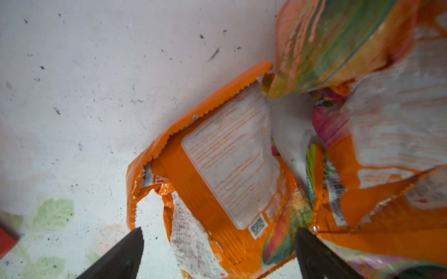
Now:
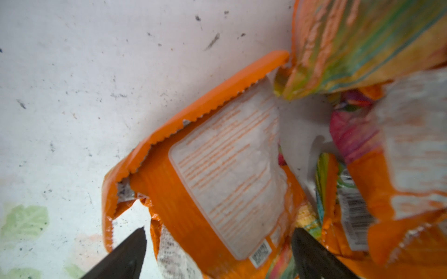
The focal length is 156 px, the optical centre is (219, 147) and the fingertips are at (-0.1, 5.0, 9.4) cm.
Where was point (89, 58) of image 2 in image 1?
[114, 71]
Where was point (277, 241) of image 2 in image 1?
[272, 216]
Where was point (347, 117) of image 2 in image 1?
[325, 112]
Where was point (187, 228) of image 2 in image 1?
[197, 200]
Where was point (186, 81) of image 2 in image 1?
[192, 87]
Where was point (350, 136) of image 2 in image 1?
[327, 126]
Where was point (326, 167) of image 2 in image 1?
[314, 156]
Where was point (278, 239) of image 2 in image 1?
[272, 215]
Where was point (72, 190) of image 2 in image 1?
[96, 184]
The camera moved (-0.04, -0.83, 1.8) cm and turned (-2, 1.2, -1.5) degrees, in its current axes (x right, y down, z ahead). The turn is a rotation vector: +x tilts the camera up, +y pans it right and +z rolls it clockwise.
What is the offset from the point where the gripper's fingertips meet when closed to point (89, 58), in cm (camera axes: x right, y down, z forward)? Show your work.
Same point in image 1: (114, 71)
Lens distortion: small
With the camera's turn undone = (114, 71) rotated by (2, -1.2, 1.5) degrees = (109, 60)
Disparity in x = 109 - 89 = 20 px
Pixels from centre = 109 - 219 = -110 px
Depth = (focal length · move right - pixels from centre · move ahead) / disparity = (156 · (-0.04) - (-110) · 1.8) / 20 = (-6.24 - (-198)) / 20 = 191.76 / 20 = 9.6 cm
Right of the camera ≈ -7.9 cm
Down from the camera ≈ -5.2 cm
Offset = (right, down, depth) - fingertips = (-7.9, -5.2, 9.6) - (-0.1, 5.0, 9.4) = (-7.8, -10.2, 0.2) cm
Between the fingers? no
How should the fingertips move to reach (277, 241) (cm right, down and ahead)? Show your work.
Same point in image 1: (272, 216)
Lens distortion: small
With the camera's turn undone = (272, 216) rotated by (2, -1.2, 1.5) degrees = (266, 210)
Disparity in y = 210 - 241 = -31 px
Pixels from centre = 210 - 147 = 63 px
Depth = (focal length · move down - pixels from centre · move ahead) / disparity = (156 · (-0.83) - 63 · 1.8) / (-31) = (-129.48 - 113.4) / (-31) = -242.88 / (-31) = 7.8 cm
Right of the camera ≈ 2.9 cm
Down from the camera ≈ 4.4 cm
Offset = (right, down, depth) - fingertips = (2.9, 4.4, 7.8) - (-0.1, 5.0, 9.4) = (3.0, -0.6, -1.6) cm
Between the fingers? maybe
